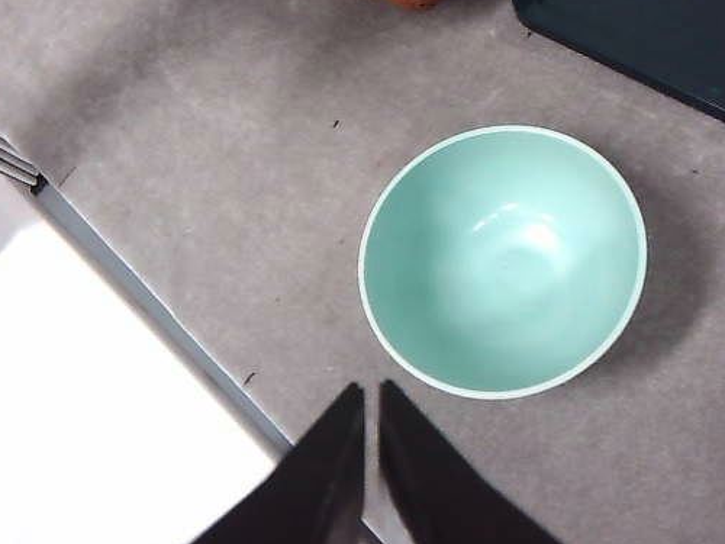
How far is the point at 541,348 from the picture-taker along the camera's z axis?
29.2 cm

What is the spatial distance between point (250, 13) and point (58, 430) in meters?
0.30

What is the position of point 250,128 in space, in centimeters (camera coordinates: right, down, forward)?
(-7.3, -9.3, 42.0)

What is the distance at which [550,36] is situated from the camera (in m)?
0.35

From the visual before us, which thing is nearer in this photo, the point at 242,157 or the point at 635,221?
the point at 635,221

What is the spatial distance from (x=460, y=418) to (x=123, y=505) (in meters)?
0.20

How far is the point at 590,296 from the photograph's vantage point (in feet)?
0.96

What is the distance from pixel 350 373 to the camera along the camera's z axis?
34.6 centimetres

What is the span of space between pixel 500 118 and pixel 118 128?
10.92 inches

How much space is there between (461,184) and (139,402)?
228 mm

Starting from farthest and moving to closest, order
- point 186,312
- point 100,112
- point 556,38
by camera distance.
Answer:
point 100,112 → point 186,312 → point 556,38

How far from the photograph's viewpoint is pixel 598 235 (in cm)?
29.4

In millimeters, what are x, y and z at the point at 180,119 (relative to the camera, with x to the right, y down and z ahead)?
(-125, -105, 447)

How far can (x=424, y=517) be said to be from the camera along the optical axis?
7.8 centimetres

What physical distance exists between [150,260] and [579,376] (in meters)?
0.27

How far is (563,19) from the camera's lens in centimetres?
35.0

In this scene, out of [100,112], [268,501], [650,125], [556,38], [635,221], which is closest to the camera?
[268,501]

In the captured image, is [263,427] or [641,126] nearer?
[641,126]

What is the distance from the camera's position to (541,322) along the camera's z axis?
1.005 ft

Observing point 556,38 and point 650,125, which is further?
point 556,38

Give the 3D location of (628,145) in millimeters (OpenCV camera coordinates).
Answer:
(132, -63, 322)

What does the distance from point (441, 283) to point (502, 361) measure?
54mm

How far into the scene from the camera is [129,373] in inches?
15.75
